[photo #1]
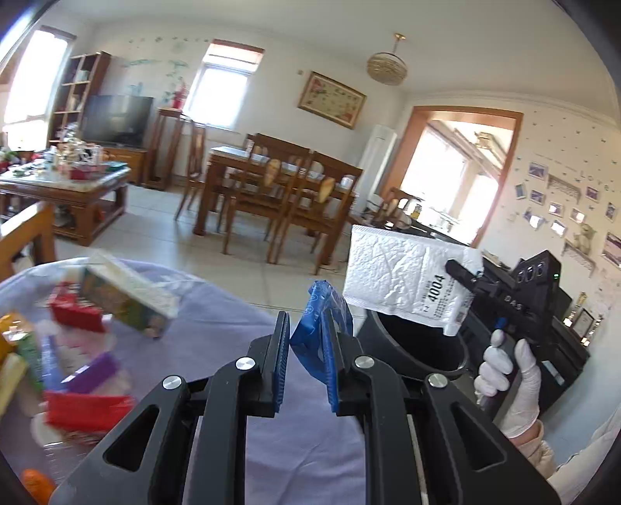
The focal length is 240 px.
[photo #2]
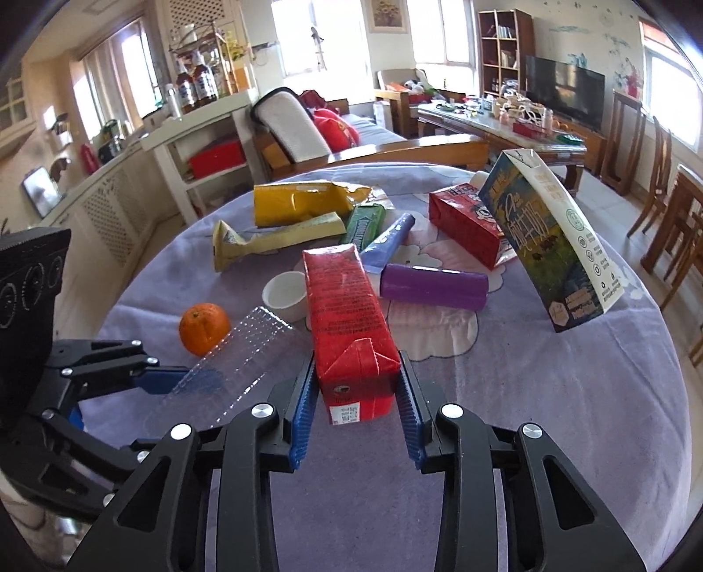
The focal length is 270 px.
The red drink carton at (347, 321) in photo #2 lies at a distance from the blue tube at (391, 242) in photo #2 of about 12.7 cm.
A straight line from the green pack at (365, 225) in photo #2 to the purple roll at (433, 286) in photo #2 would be 10.0 cm long.
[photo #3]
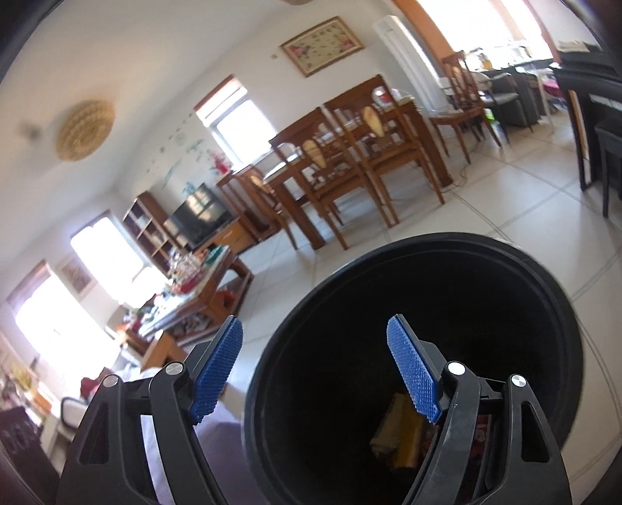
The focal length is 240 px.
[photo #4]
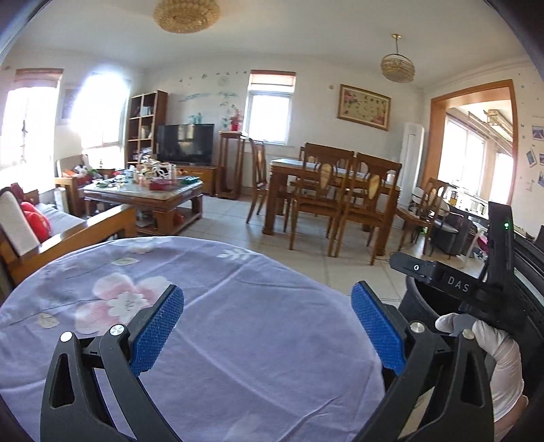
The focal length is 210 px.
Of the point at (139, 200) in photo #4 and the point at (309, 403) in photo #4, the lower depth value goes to the point at (309, 403) in photo #4.
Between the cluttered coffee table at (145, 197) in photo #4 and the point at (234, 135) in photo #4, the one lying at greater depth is the point at (234, 135) in photo #4.
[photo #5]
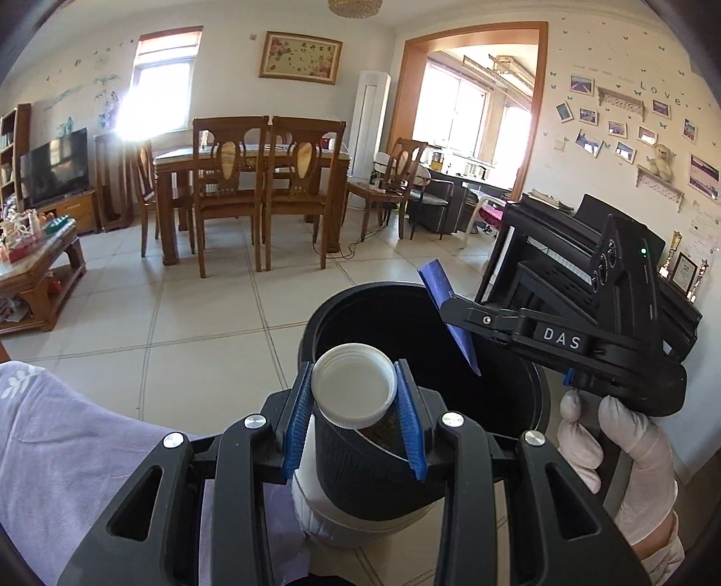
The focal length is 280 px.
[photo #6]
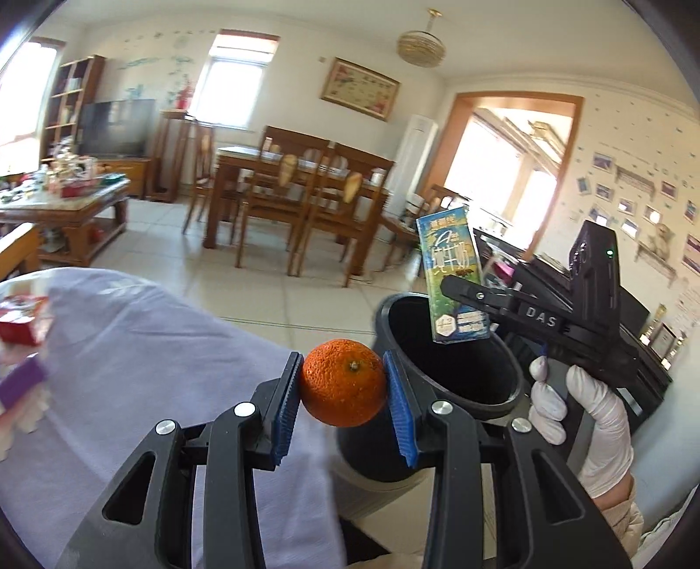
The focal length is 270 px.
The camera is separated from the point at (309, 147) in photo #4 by 161.0 cm.
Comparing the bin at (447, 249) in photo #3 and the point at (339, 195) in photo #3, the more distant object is the point at (339, 195) in photo #3.
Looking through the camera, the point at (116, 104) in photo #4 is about 277.5 cm away.
